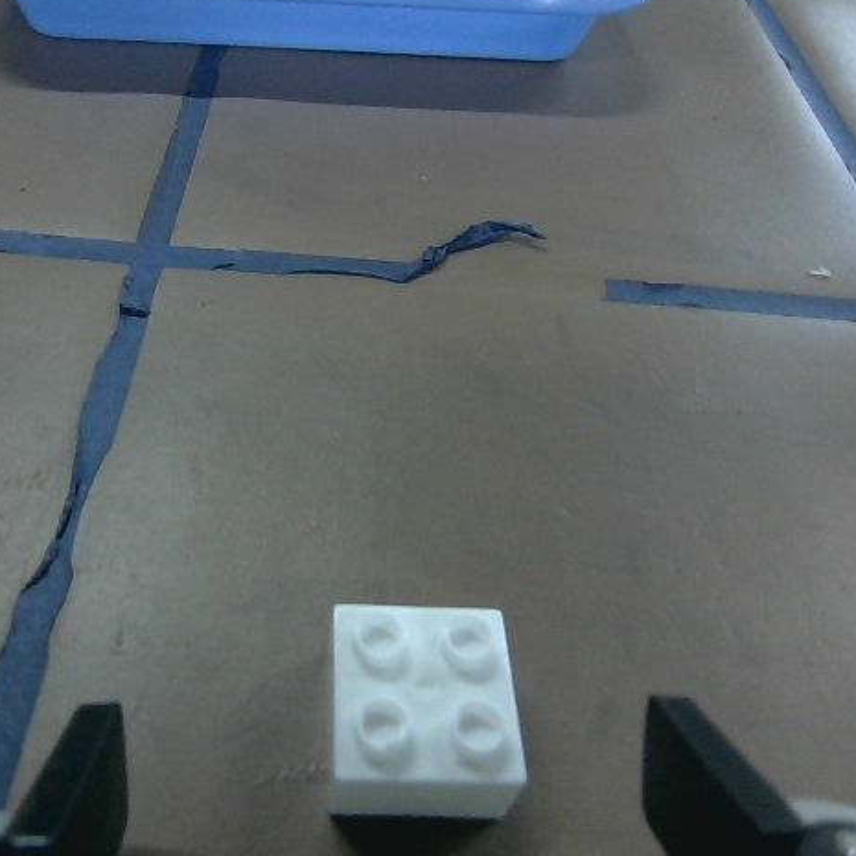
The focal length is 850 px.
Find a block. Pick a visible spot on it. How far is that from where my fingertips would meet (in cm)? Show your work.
Where the fingertips would meet: at (381, 728), depth ≈ 16.0 cm
Block: at (426, 707), depth ≈ 14.6 cm
Forward = object depth - fingertip depth = 14.6 - 16.0 = -1.4 cm
Right of the fingertips ≈ 0.7 cm
Down from the fingertips ≈ -0.9 cm
Distance = √(forward² + right² + down²) = √((-1.4)² + 0.7² + (-0.9)²) = 1.8 cm
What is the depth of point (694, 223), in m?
0.277
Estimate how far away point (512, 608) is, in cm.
18.1
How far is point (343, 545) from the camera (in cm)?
19.0
